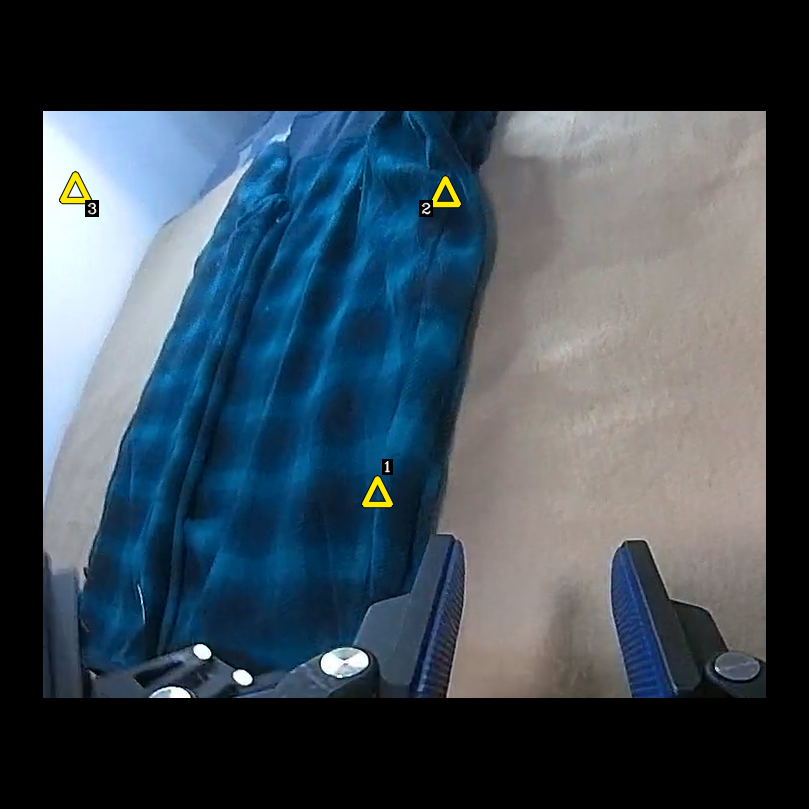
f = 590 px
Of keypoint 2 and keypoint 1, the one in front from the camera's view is keypoint 1.
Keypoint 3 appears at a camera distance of 87.4 cm.
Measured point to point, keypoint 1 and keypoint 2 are 18.3 cm apart.
